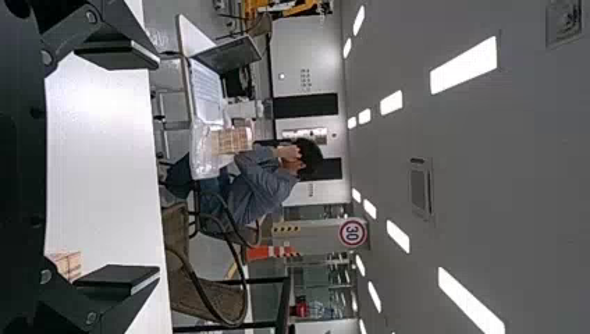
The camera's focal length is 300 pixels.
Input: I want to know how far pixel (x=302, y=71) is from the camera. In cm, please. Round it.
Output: 820
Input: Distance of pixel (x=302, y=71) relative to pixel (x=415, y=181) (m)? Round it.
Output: 4.96
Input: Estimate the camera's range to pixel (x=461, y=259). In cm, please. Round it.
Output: 323
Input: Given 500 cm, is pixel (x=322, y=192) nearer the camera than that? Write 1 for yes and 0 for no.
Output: 0
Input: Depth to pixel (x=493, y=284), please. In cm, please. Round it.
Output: 268
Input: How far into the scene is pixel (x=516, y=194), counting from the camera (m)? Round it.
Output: 2.30
